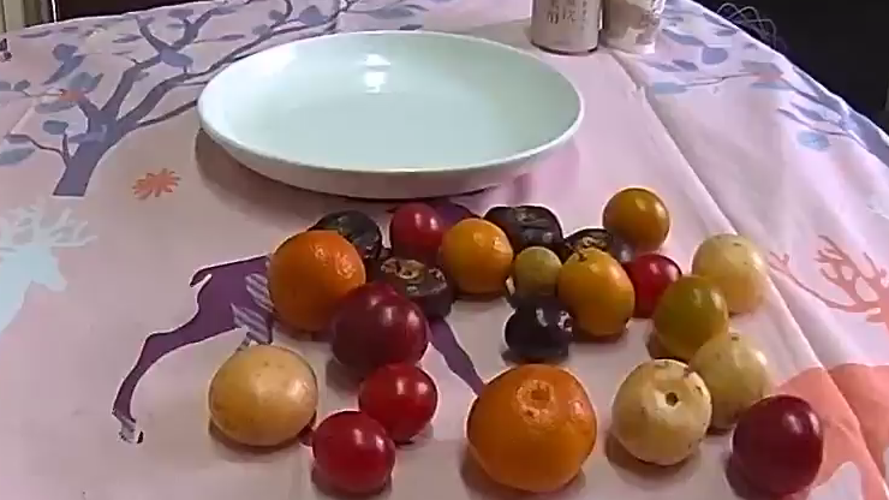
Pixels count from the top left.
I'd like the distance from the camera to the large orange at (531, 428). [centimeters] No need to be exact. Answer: 25 cm
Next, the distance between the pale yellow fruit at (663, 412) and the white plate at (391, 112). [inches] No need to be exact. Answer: 13 in
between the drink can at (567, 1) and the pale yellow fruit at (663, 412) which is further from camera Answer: the drink can
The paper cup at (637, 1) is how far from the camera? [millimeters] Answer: 590 mm
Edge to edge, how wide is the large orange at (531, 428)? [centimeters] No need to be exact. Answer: 5 cm
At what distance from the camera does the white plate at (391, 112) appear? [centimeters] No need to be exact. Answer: 51 cm
